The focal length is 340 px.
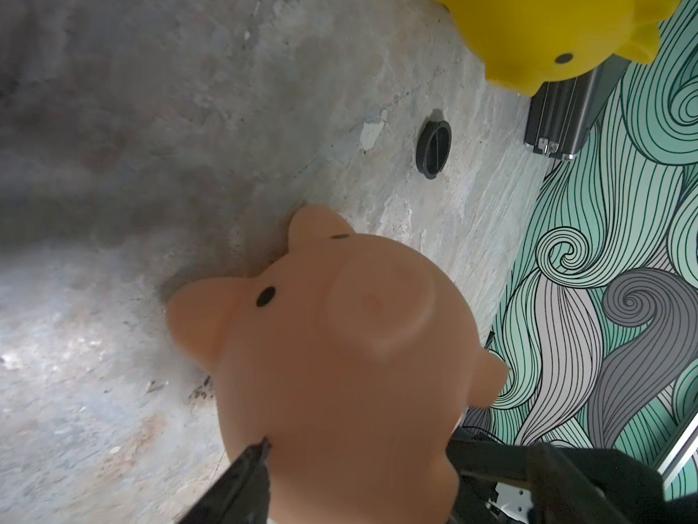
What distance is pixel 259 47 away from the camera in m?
0.127

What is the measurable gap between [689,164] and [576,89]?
0.379 metres

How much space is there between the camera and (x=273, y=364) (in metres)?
0.111

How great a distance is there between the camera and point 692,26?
0.471 m

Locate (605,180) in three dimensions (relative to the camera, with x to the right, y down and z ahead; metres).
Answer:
(0.487, -0.146, 0.589)

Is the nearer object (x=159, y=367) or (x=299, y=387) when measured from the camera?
(x=299, y=387)

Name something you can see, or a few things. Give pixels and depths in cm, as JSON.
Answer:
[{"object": "yellow piggy bank", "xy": [553, 4], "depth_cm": 13.1}, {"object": "loose black plug", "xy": [433, 151], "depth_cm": 23.4}]

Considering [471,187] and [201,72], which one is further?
[471,187]

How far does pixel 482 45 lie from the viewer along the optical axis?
0.557ft

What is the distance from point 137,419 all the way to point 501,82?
0.733ft

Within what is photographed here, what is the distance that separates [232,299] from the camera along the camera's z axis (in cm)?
13.4

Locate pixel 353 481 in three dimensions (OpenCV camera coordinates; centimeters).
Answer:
(0.2, 5.9, 10.1)

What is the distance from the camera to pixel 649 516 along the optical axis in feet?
0.361

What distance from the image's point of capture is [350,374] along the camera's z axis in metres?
0.104

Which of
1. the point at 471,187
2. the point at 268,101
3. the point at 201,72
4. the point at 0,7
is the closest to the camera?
the point at 0,7

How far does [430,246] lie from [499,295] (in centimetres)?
45.1

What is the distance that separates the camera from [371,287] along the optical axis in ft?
0.368

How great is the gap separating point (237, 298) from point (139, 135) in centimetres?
5.6
